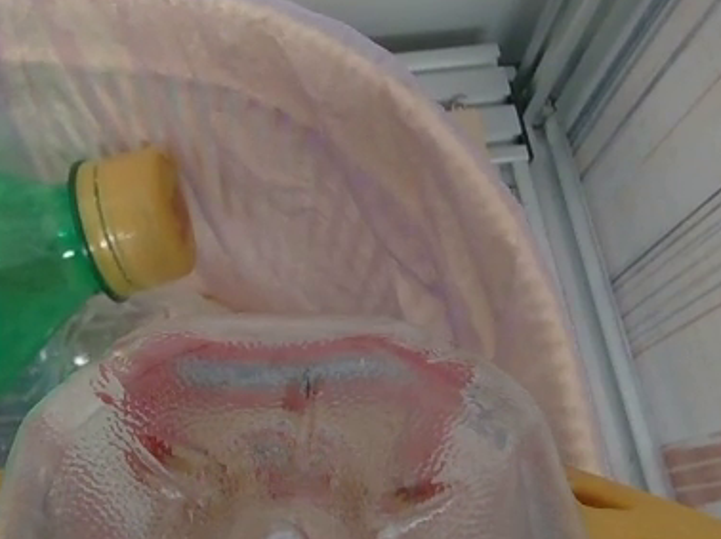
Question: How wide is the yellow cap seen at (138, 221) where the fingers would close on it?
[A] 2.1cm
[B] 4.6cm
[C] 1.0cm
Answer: A

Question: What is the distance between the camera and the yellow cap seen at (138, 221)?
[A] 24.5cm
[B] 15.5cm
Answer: B

